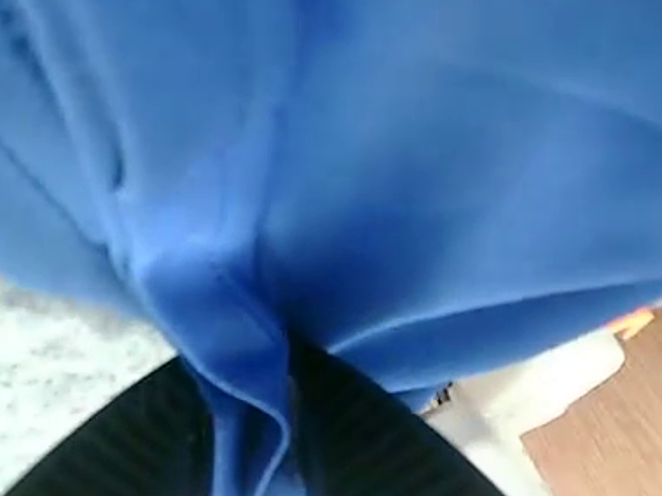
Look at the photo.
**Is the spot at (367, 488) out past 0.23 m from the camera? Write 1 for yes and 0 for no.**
0

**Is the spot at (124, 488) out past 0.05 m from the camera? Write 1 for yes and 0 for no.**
1

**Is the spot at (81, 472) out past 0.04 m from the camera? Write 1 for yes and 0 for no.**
1

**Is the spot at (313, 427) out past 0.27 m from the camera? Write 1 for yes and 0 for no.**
0

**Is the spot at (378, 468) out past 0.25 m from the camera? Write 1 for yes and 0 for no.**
0

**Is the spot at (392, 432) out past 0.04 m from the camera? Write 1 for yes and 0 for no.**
1

